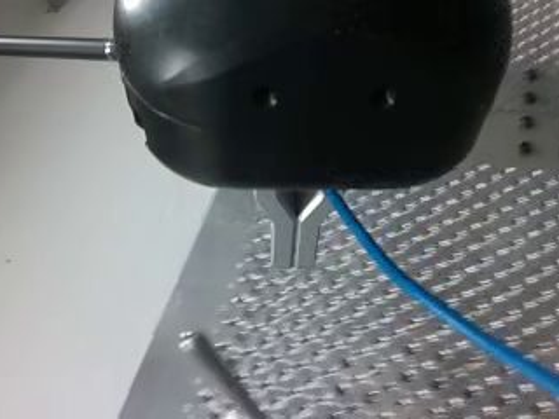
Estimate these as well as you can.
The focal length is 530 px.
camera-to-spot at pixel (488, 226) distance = 41.5 cm
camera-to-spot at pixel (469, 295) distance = 38.4 cm
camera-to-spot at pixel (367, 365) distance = 36.7 cm
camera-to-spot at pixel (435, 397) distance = 34.6 cm
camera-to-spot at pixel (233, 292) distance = 42.2 cm
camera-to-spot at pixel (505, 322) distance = 36.8 cm
